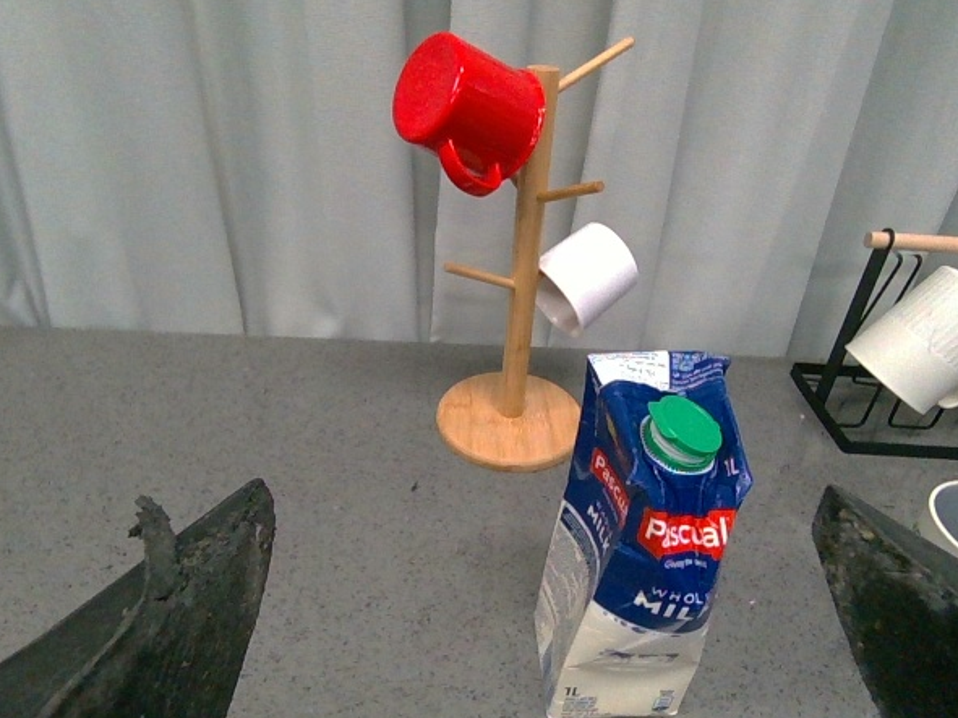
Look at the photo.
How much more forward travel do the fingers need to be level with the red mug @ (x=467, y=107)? 323 mm.
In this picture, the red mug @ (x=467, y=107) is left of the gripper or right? Left.
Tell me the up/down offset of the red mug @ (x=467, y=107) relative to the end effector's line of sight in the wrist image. 20 mm up.
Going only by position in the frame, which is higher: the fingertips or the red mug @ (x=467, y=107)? The red mug @ (x=467, y=107).
